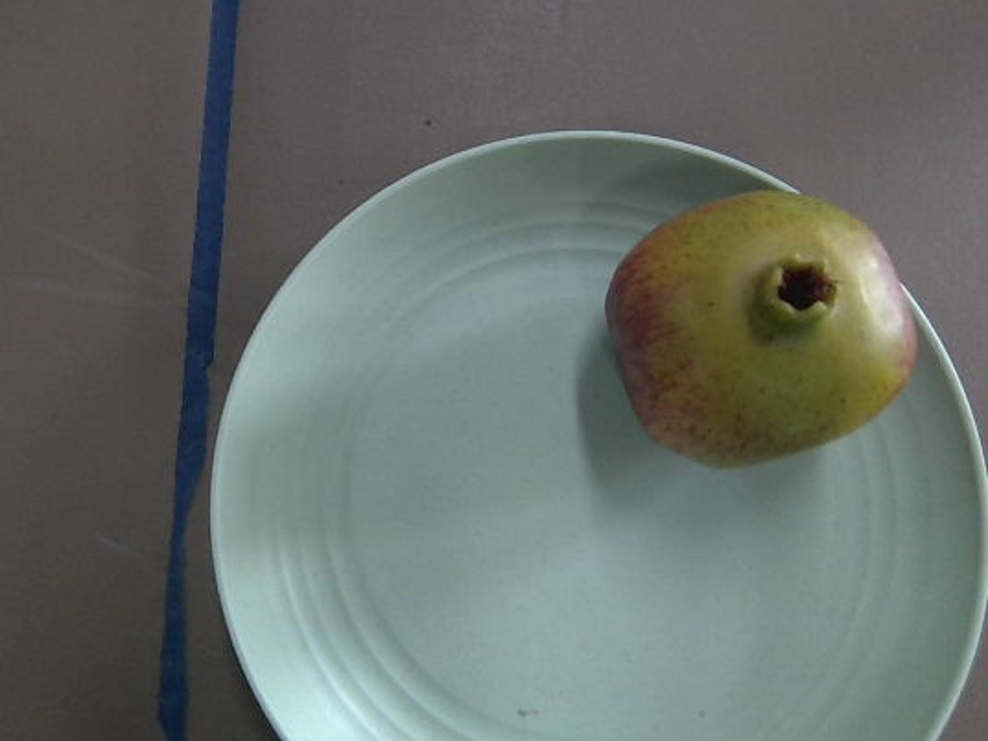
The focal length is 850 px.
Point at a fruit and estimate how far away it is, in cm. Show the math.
Pixel: (760, 319)
Edges: (724, 198), (797, 451)
Size in the image = sqrt((797 - 724)^2 + (451 - 198)^2) = 263 px
Real size: about 7.0 cm
Depth = focal length * real size / size in the image = 850 * 7.0 / 263 = 22.6 cm
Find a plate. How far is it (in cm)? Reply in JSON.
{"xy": [482, 585], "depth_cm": 27.4}
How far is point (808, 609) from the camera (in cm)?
26.5
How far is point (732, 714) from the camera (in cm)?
26.0
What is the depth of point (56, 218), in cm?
30.9
